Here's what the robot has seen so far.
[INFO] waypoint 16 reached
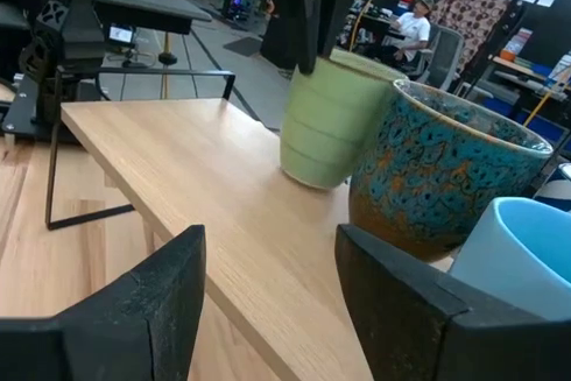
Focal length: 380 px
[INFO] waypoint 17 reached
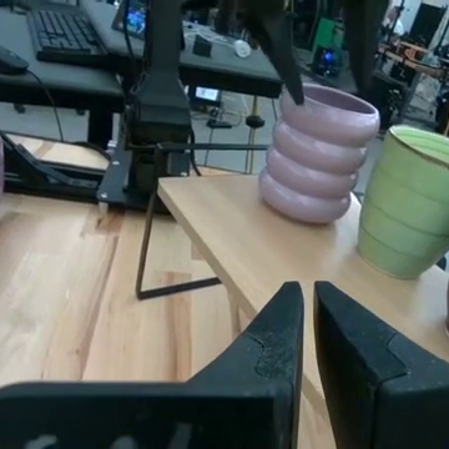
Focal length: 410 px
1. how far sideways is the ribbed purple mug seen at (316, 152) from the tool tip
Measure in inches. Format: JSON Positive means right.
{"right_in": 1}
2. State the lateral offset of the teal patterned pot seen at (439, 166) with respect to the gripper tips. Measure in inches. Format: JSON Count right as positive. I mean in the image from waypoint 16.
{"right_in": 4}
